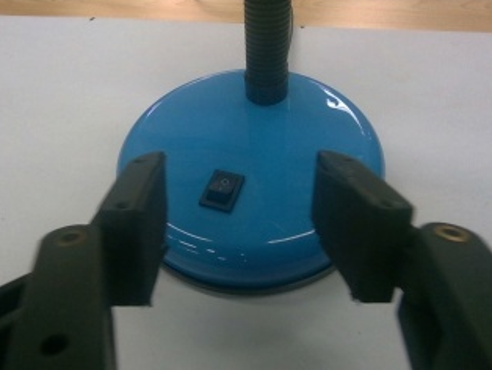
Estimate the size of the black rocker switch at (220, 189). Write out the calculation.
Real size ~ 1.5 cm
Edges: (208, 184), (237, 197)
Size in pixels = sqrt((237 - 208)**2 + (197 - 184)**2) = 32 px
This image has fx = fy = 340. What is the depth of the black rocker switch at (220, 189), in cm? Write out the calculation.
Depth = focal length * real size / size in pixels = 340 * 1.5 / 32 = 15.9 cm
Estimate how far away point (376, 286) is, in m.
0.08
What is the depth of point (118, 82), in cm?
26.7
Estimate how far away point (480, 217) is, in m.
0.17
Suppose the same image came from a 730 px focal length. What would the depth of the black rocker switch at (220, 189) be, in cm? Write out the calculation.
Depth = focal length * real size / size in pixels = 730 * 1.5 / 32 = 34.2 cm
